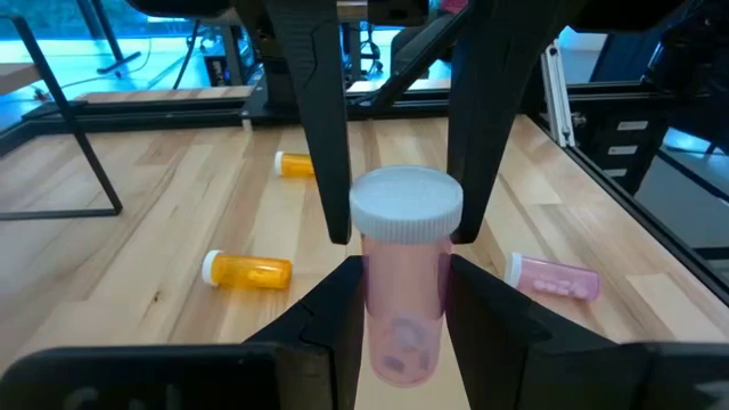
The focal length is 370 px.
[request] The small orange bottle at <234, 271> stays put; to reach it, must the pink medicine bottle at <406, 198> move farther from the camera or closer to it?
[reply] farther
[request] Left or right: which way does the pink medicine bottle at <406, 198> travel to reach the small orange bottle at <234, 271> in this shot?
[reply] left
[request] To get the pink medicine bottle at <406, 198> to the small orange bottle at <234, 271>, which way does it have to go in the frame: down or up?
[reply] down
